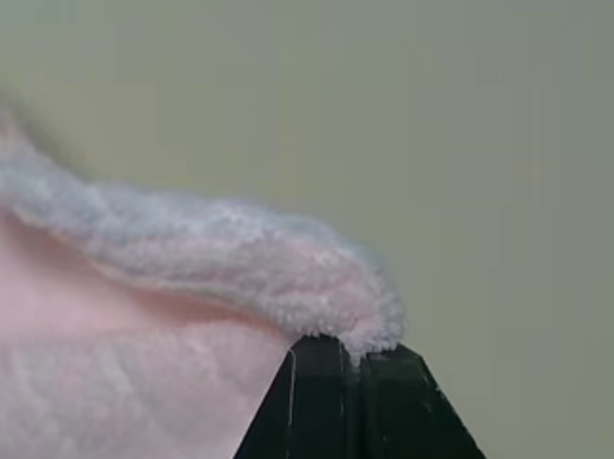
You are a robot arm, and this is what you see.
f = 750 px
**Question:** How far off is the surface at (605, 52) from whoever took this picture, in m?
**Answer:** 0.296

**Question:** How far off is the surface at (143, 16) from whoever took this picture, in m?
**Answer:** 0.265

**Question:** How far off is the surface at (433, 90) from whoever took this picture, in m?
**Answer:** 0.268

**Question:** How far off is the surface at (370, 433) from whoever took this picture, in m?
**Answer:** 0.095

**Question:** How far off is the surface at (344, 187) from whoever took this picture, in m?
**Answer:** 0.236

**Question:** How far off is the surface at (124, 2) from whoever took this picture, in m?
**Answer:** 0.267

